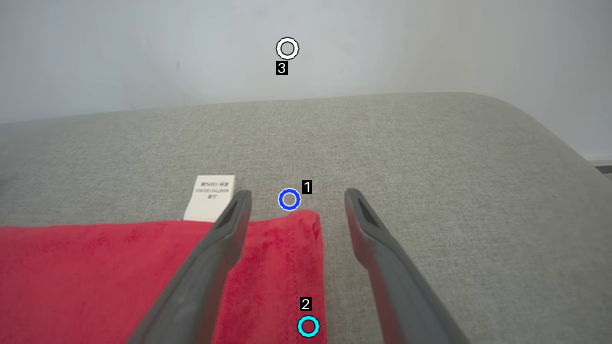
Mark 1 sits 15.9 centimetres from the camera.
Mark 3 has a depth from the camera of 36.3 centimetres.
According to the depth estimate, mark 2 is 10.3 centimetres from the camera.
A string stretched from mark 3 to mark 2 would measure 38.5 centimetres.
